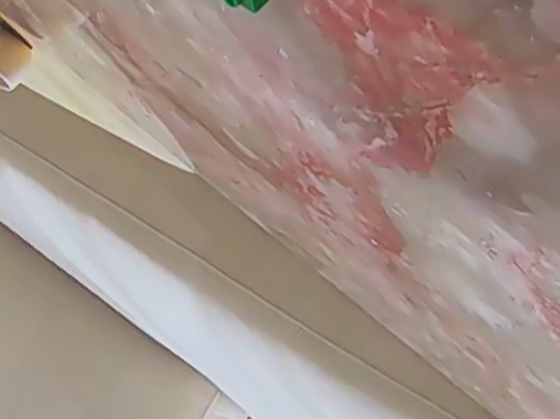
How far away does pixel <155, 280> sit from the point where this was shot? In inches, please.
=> Depth: 23.4 inches.
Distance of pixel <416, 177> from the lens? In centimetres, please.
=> Close to 32.2 centimetres.
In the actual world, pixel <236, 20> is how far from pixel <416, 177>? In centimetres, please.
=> Approximately 10.4 centimetres.
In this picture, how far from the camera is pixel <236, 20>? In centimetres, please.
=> Approximately 32.9 centimetres.
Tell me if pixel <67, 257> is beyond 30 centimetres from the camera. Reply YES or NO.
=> YES
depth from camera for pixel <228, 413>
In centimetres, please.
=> About 55.6 centimetres.
